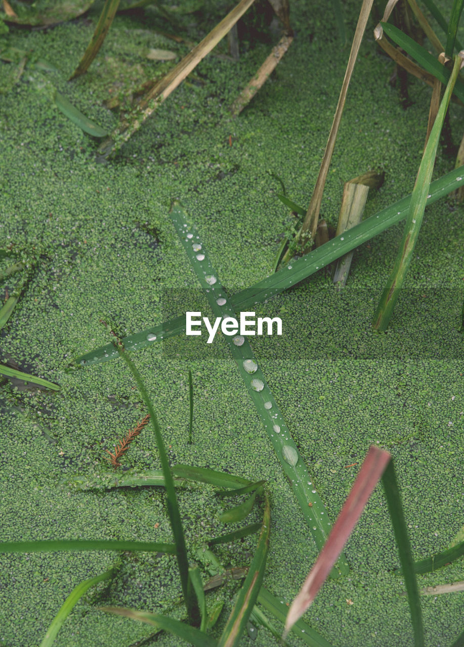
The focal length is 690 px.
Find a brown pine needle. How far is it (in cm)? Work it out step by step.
Location: (127, 442)
Edges: (111, 464), (148, 414)
Size in pixels = sqrt((148 - 111)^2 + (464 - 414)^2) = 62 px
Physical size ≈ 5.2 cm
Distance from the camera = focal length * physical size / size in pixels = 690 * 5.2 / 62 = 57.9 cm
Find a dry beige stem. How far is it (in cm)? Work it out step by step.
Location: (348, 222)
Edges: (338, 288), (355, 183)
Size in pixels = sqrt((355 - 338)^2 + (288 - 183)^2) = 106 px
Physical size ≈ 9.5 cm
Distance from the camera = focal length * physical size / size in pixels = 690 * 9.5 / 106 = 61.8 cm
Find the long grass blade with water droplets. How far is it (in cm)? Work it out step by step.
Location: (259, 388)
Edges: (173, 205), (342, 572)
Size in pixels = sqrt((342 - 173)^2 + (572 - 205)^2) = 404 px
Physical size ≈ 33.9 cm
Distance from the camera = focal length * physical size / size in pixels = 690 * 33.9 / 404 = 57.9 cm
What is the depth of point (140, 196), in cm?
66.7
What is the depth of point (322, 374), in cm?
59.5
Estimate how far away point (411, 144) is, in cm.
68.5
